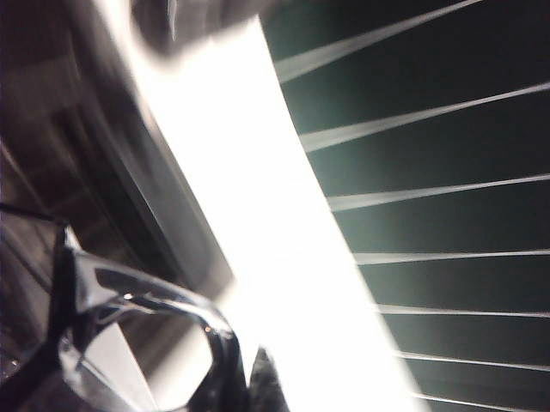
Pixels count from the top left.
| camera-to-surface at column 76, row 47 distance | 299 millimeters |
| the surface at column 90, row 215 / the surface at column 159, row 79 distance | 138 millimeters |
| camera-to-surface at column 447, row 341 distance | 463 millimeters |
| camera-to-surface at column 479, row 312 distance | 424 millimeters |
